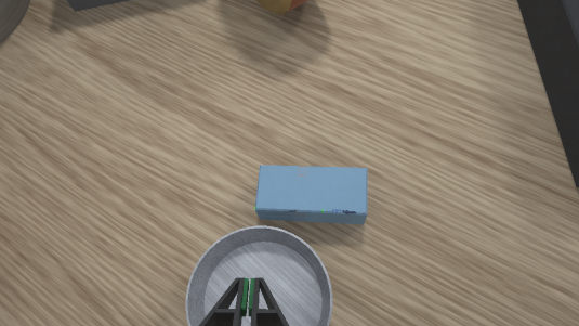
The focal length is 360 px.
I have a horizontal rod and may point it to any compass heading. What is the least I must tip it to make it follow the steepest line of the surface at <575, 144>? 90 degrees
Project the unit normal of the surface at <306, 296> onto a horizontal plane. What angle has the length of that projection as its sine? 0 degrees
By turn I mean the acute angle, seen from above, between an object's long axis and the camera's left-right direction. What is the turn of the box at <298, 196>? 4 degrees
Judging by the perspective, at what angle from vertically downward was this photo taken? 26 degrees
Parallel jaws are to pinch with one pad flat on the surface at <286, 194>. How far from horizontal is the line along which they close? 90 degrees
